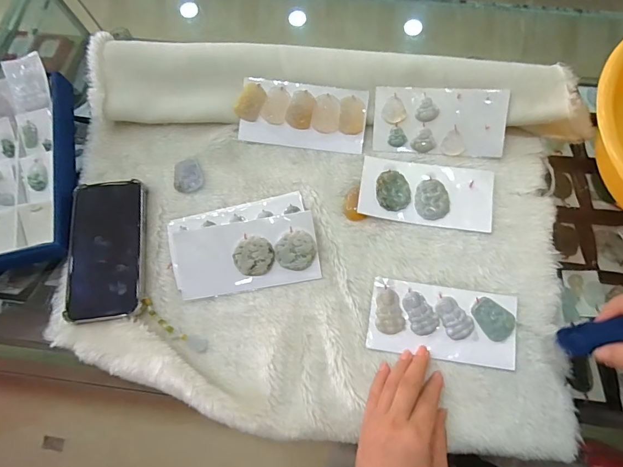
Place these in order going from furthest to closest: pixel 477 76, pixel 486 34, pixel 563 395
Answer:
pixel 486 34, pixel 477 76, pixel 563 395

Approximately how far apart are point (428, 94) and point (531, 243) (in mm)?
211

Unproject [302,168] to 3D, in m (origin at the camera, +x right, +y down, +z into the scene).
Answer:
(-0.010, -0.079, 0.477)

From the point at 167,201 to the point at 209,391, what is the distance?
22.5cm

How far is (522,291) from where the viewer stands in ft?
1.335

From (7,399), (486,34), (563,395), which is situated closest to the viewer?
(563,395)

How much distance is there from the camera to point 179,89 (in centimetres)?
49.8

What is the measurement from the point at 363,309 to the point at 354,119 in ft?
0.751

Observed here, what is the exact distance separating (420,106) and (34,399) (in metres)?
1.653

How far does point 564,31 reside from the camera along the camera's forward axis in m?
0.628

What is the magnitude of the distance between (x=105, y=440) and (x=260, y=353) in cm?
150.5

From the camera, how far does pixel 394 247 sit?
43.9cm

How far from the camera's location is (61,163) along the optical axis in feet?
1.614

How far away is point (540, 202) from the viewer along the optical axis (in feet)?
1.428

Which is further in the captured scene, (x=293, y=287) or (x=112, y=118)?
(x=112, y=118)

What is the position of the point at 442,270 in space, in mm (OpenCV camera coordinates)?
(147, 42, 423)

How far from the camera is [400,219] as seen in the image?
0.445 meters

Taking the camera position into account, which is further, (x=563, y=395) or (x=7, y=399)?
(x=7, y=399)

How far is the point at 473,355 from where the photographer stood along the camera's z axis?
397 millimetres

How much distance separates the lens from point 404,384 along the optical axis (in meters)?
0.364

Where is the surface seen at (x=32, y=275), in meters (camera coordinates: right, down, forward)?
(-0.369, 0.056, 0.549)

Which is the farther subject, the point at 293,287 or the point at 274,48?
the point at 274,48

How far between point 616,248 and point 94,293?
2.140ft
